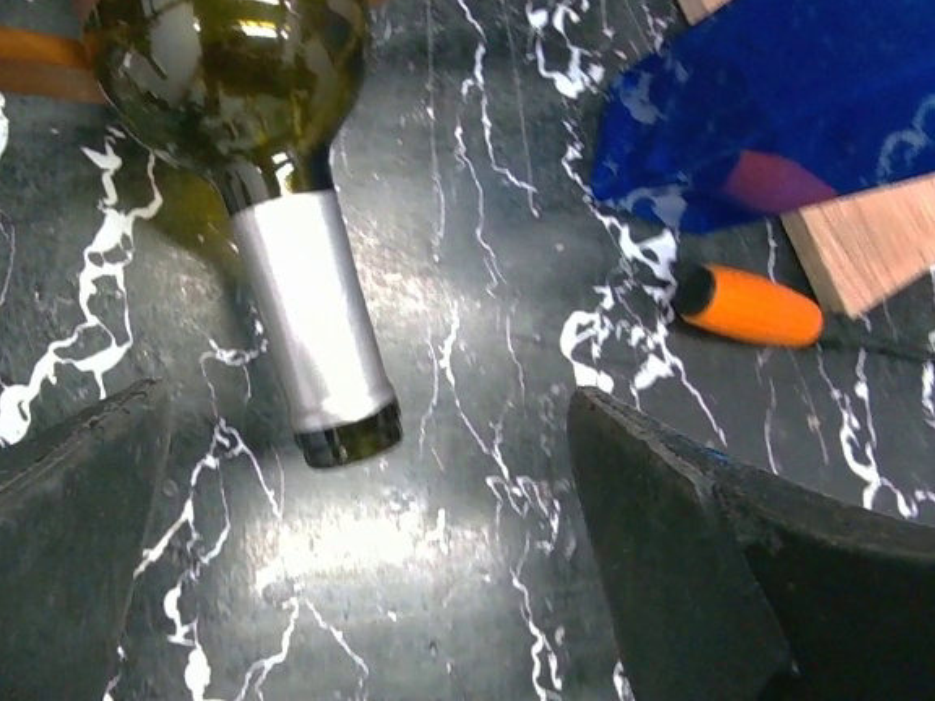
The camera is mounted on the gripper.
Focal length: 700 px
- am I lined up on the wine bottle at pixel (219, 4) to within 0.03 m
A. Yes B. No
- B. No
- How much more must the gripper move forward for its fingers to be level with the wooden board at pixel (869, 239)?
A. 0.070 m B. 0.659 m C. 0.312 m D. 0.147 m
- D. 0.147 m
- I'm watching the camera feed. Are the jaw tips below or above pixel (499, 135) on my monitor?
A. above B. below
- B. below
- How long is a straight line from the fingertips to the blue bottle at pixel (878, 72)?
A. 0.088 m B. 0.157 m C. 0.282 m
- B. 0.157 m
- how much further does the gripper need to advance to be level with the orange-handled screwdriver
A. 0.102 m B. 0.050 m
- A. 0.102 m
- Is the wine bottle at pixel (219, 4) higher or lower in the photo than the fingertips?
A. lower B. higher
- B. higher
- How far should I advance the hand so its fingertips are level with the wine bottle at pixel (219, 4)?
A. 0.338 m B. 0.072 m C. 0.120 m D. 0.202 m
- B. 0.072 m
